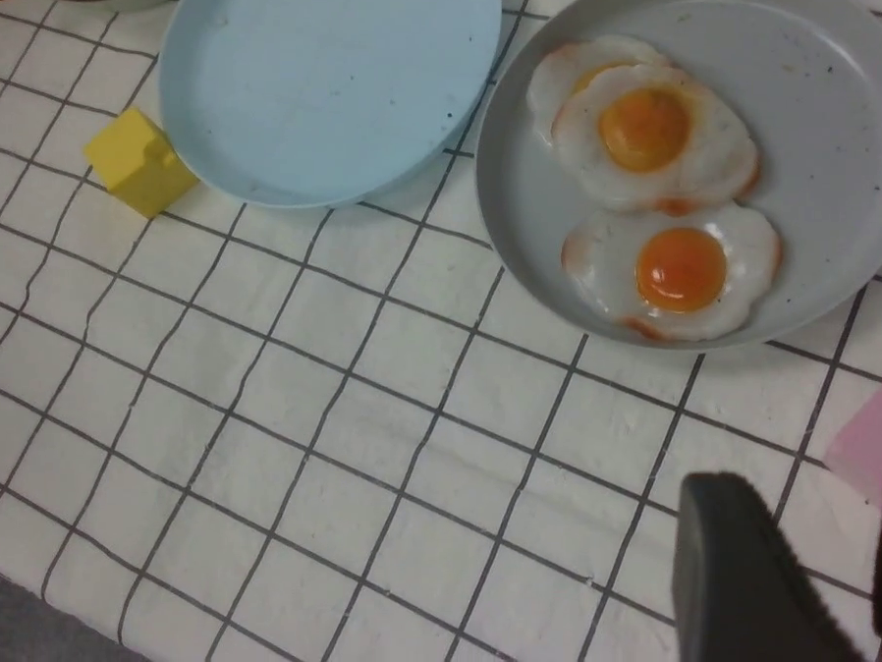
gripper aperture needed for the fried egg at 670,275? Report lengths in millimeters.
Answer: 55 millimeters, roughly.
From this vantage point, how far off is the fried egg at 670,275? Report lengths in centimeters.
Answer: 37.3 centimeters, roughly.
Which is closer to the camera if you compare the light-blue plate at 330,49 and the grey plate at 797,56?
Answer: The grey plate is in front.
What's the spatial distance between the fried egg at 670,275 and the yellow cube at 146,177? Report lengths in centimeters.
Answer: Roughly 26.1 centimeters in a straight line.
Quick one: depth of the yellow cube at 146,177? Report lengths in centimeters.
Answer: 44.8 centimeters from the camera.
